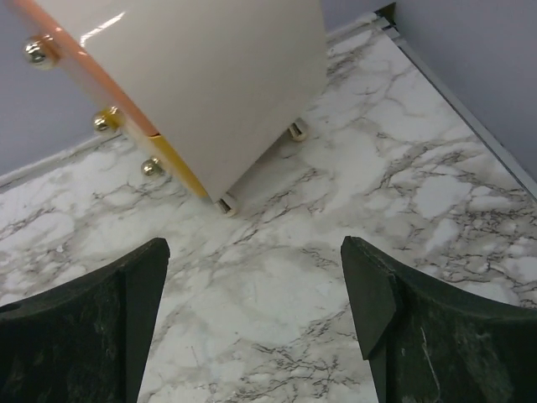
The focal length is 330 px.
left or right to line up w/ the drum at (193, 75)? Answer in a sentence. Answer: To center on the drum at (193, 75), the arm must translate left.
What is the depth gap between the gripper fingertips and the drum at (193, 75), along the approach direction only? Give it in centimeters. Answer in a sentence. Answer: The approach depth from the fingertips to the drum at (193, 75) is about 12.0cm.
